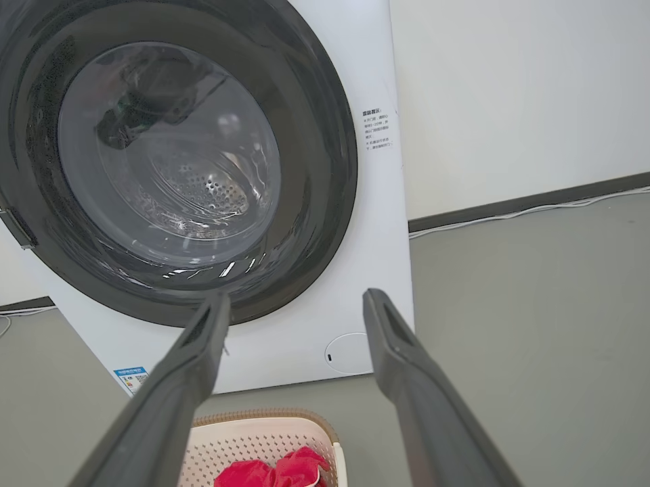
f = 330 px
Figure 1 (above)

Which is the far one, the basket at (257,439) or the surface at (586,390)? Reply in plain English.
I think the surface at (586,390).
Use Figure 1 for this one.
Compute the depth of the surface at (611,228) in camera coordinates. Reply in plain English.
Looks like 38.9 inches.
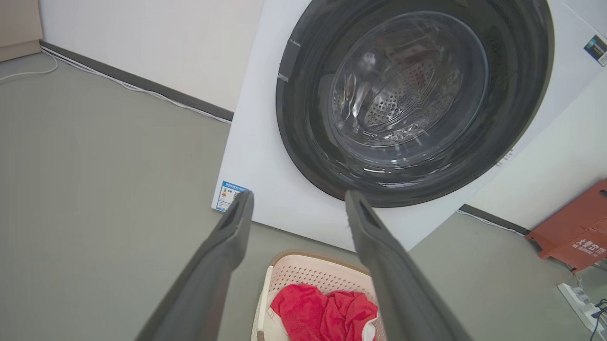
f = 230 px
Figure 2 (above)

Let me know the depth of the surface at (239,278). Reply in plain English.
Close to 22.7 inches.
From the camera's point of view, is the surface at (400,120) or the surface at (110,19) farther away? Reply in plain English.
It's the surface at (110,19).
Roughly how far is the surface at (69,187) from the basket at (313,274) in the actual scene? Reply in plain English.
Close to 26.3 inches.
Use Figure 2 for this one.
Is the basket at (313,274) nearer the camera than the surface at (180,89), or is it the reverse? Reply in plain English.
It's the basket at (313,274).
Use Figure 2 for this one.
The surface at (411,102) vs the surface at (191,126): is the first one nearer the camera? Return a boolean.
True
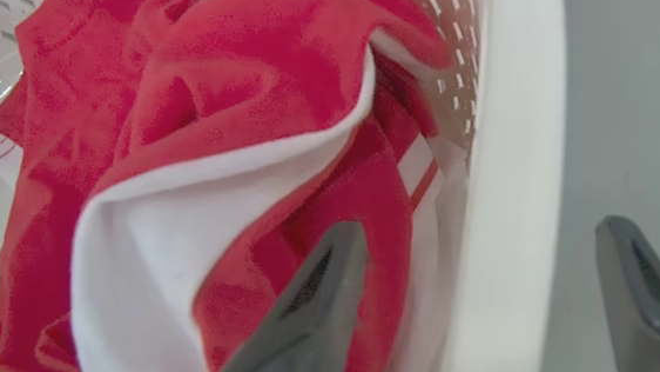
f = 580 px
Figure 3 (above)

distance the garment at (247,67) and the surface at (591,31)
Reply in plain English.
~6.5 inches
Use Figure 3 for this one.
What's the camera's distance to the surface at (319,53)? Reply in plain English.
Roughly 4.9 inches.
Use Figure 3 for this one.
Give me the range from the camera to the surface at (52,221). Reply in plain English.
Roughly 7.9 inches from the viewpoint.
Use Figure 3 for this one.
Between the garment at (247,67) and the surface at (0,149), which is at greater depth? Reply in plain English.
The surface at (0,149) is more distant.
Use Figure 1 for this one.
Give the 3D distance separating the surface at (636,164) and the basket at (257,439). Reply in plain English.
About 58.4 inches, straight-line.
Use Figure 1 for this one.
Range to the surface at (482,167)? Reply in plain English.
Depth: 46.7 inches.
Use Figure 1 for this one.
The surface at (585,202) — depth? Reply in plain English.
The surface at (585,202) sits about 45.2 inches away.
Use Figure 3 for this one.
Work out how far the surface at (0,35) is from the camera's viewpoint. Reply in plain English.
About 11.2 inches.
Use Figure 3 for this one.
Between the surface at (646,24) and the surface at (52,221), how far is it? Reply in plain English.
Best guess: 9.1 inches.
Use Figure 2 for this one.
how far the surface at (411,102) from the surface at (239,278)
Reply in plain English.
Approximately 22.4 inches.
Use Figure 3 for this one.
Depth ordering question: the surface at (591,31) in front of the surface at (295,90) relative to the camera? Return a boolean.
False
